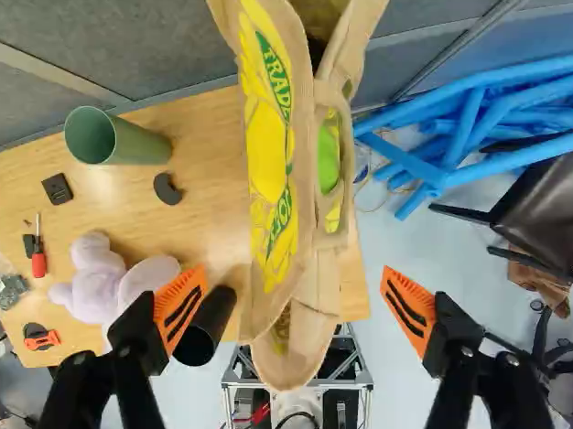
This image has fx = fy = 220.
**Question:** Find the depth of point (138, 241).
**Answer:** 55.2 centimetres

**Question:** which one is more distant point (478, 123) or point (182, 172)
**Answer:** point (478, 123)

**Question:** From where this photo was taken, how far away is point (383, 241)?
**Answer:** 121.2 centimetres

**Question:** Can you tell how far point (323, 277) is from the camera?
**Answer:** 24.7 centimetres

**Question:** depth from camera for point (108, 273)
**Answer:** 48.0 centimetres

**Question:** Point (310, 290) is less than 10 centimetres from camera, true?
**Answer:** no

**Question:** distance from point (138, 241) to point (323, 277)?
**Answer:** 51.0 centimetres

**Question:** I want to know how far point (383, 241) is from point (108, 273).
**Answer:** 118.6 centimetres

